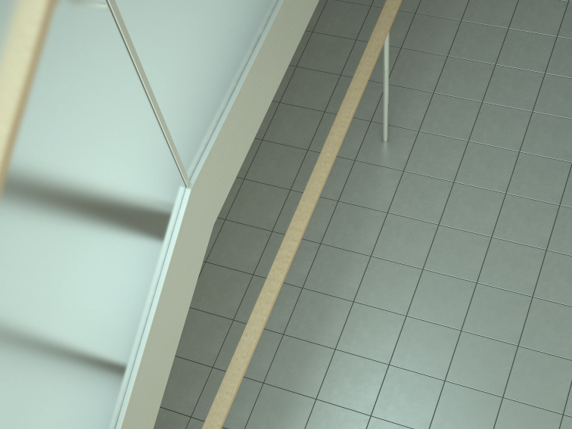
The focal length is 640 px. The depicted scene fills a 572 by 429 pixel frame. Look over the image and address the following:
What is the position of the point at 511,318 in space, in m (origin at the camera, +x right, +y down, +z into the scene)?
(1.28, 0.56, 3.61)

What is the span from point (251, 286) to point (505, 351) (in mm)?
1535

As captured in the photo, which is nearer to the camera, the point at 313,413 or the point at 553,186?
the point at 313,413

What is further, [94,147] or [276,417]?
[276,417]

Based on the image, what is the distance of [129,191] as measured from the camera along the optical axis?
6.45 ft

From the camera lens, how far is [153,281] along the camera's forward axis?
2176 millimetres

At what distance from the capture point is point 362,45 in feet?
16.4

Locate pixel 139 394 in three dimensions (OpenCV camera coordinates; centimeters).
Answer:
(-51, 60, 216)

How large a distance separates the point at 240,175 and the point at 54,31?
289 centimetres

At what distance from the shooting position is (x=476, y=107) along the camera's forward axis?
4.54 m

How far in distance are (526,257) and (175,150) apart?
8.01 feet

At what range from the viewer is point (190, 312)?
3.92 m

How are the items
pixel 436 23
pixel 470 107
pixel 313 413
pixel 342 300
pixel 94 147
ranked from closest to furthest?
pixel 94 147
pixel 313 413
pixel 342 300
pixel 470 107
pixel 436 23

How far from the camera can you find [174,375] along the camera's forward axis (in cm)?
368

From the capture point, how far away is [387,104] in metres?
4.25

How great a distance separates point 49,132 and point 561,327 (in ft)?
9.59

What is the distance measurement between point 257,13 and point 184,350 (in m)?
1.93

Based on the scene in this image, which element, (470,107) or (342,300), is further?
(470,107)

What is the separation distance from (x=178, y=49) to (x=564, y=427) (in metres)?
2.58

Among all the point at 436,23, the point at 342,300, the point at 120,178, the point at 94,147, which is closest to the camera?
the point at 94,147

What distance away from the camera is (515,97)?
4.54m

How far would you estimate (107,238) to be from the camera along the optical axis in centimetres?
189

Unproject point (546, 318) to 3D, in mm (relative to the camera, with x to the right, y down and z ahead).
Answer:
(1464, 553, 3581)
